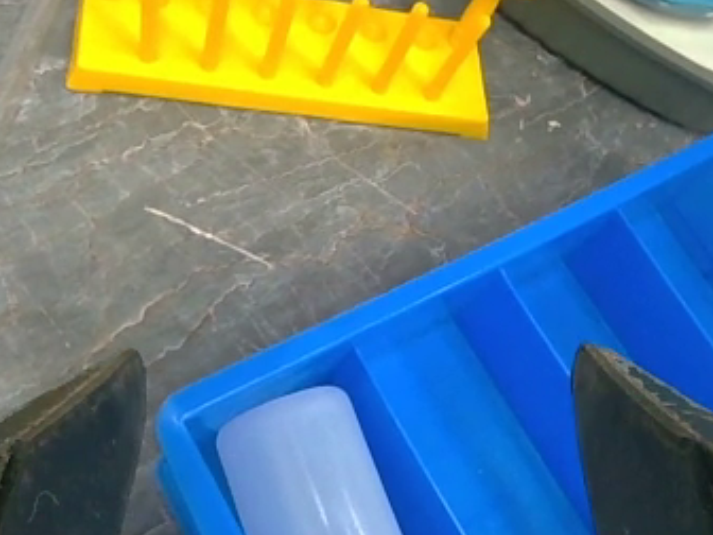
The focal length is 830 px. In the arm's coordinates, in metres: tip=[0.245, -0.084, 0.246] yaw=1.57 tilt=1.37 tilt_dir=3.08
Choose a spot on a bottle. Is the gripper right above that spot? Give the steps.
Bottle: pixel (308, 497)
Going straight down, the gripper lands at: (237, 521)
Error right in the image ≈ 0.030 m
Error up in the image ≈ 0.015 m
Image right, in the arm's axes = (cos(yaw), sin(yaw)) = (cos(1.57), sin(1.57)) = (0.001, 1.000)
Image up, in the arm's axes = (-sin(yaw), cos(yaw)) = (-1.000, 0.001)
Move = error right × image right + error up × image up = 0.030 × (0.001, 1.000) + 0.015 × (-1.000, 0.001) = (-0.015, 0.030) m
New position = tip + move = (0.245, -0.084) + (-0.015, 0.030) = (0.230, -0.054) m
Length of the move = √((-0.015)² + 0.030²) = 0.034 m
Lined up (within 0.02 m)? 0.034 ≥ 0.02, so no
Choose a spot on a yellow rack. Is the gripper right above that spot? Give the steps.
Yellow rack: pixel (158, 35)
Going straight down, the gripper lands at: (237, 521)
Error right in the image ≈ -0.051 m
Error up in the image ≈ 0.260 m
Image right, in the arm's axes = (cos(yaw), sin(yaw)) = (cos(1.57), sin(1.57)) = (0.001, 1.000)
Image up, in the arm's axes = (-sin(yaw), cos(yaw)) = (-1.000, 0.001)
Move = error right × image right + error up × image up = -0.051 × (0.001, 1.000) + 0.260 × (-1.000, 0.001) = (-0.260, -0.051) m
New position = tip + move = (0.245, -0.084) + (-0.260, -0.051) = (-0.015, -0.135) m
Length of the move = √((-0.260)² + (-0.051)²) = 0.265 m
Lined up (within 0.02 m)? 0.265 ≥ 0.02, so no
